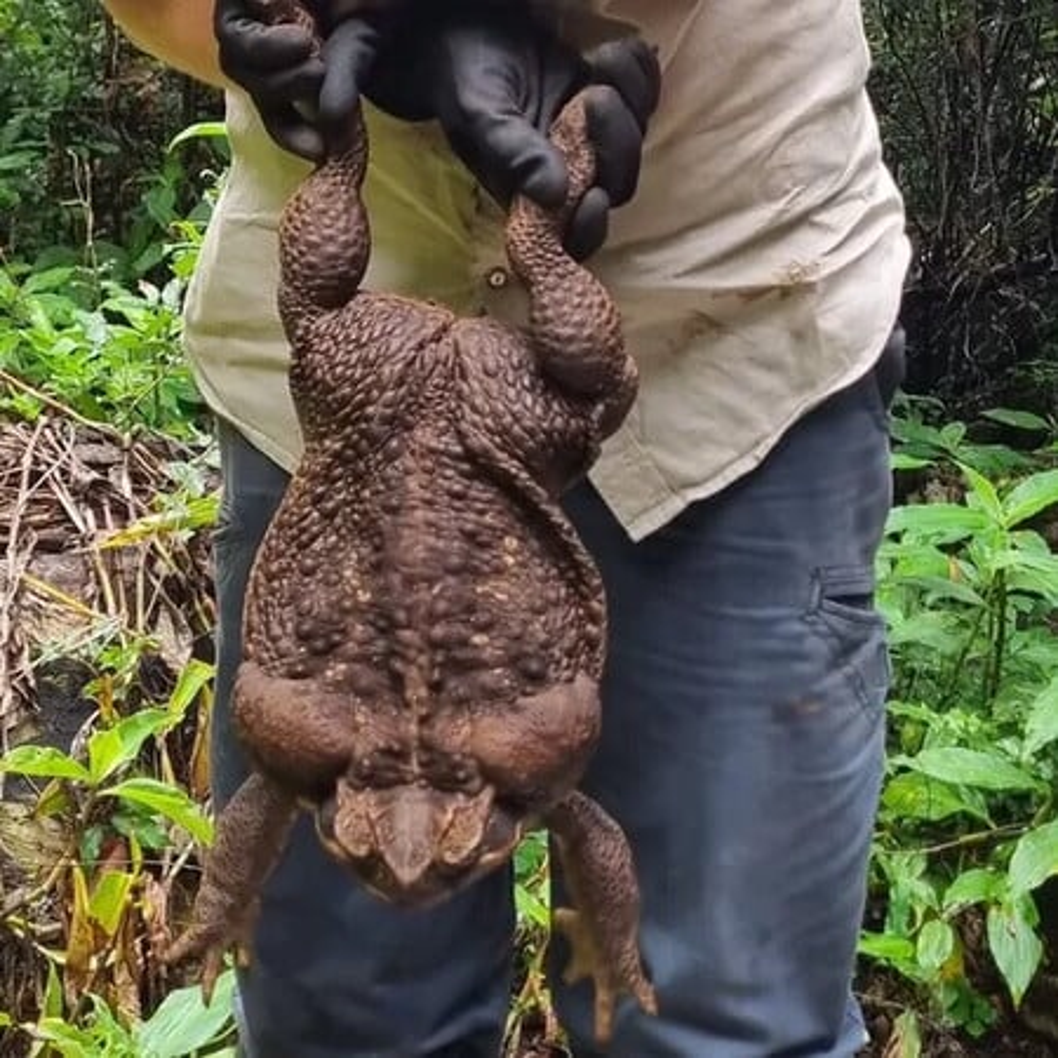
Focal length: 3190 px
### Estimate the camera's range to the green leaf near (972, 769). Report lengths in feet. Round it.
7 feet

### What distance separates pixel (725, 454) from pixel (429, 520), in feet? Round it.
1 foot

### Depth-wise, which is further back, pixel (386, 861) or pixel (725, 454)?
Pixel (725, 454)

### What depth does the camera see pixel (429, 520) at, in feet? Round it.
4 feet

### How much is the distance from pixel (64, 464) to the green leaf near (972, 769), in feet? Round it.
3 feet

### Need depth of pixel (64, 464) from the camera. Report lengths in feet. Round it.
9 feet

